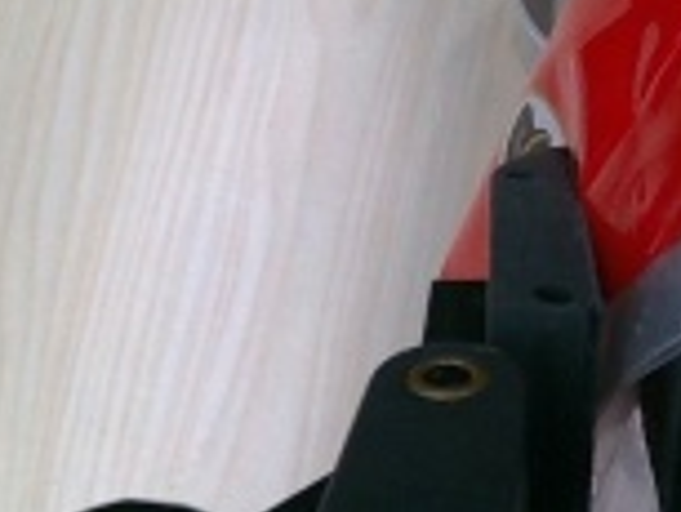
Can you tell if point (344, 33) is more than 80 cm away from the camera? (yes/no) no
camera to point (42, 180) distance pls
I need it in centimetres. 42.0 cm
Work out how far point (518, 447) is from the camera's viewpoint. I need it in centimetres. 6.9 cm
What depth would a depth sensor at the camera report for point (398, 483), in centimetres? 6.6 cm
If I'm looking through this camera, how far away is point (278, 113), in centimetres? 40.0 cm
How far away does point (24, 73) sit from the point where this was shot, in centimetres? 43.3 cm
